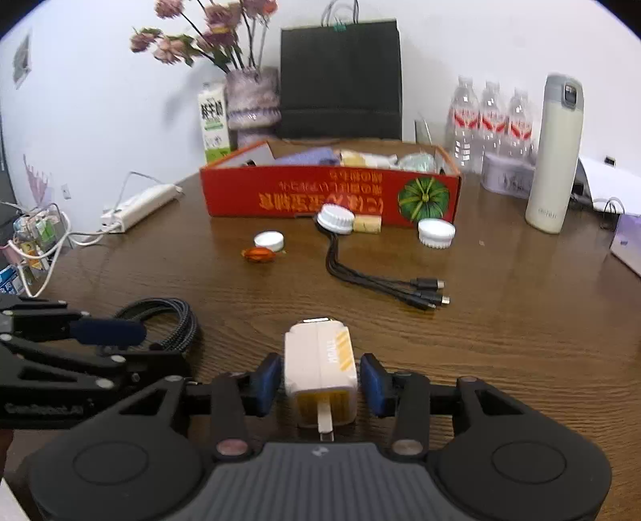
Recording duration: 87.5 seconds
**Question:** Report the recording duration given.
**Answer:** 87.5 seconds

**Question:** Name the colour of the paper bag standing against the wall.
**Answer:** Black

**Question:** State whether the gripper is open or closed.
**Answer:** Open, around a charger

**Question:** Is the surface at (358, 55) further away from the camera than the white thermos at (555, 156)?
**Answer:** Yes

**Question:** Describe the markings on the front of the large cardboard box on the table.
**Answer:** It has yellow-orange lettering and a picture of a round green striped fruit or plant.

